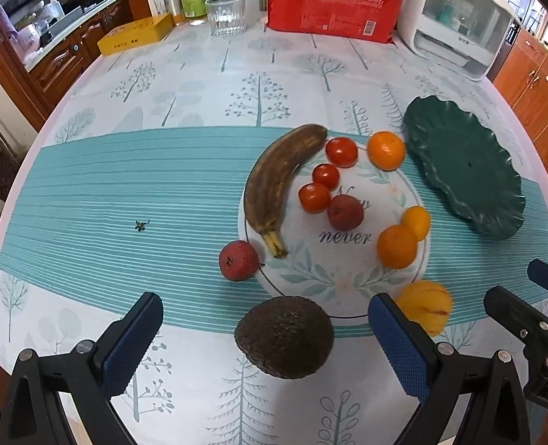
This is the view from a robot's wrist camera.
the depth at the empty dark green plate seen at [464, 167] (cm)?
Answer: 26.2
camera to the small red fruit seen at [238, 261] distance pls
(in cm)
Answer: 18.9
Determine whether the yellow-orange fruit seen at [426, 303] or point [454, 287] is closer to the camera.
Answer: yellow-orange fruit seen at [426, 303]
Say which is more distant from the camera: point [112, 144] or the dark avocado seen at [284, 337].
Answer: point [112, 144]
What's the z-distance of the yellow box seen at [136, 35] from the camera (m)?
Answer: 0.379
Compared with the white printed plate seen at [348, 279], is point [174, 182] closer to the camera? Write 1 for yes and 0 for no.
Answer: 0
